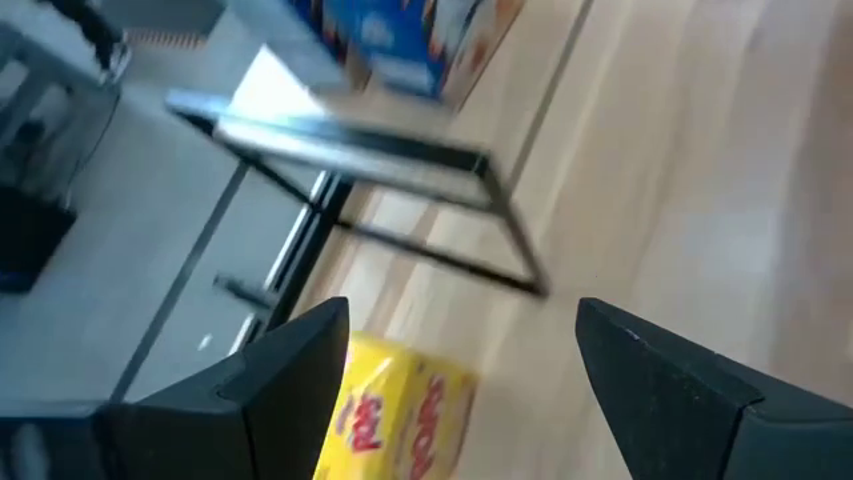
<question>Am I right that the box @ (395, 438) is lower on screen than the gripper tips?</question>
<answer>Yes.</answer>
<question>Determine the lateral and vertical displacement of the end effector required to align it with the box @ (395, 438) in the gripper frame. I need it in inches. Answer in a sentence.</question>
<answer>In the gripper frame, pointing the fingers straight at the box @ (395, 438) calls for a shift of 1.0 in left and 3.7 in down.</answer>
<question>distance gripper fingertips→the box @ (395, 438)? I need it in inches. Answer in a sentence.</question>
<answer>The box @ (395, 438) lies roughly 4.4 in from the fingertips.</answer>
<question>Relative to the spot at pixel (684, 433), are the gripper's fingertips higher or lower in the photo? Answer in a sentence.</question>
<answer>The gripper's fingertips are higher in the photo.</answer>
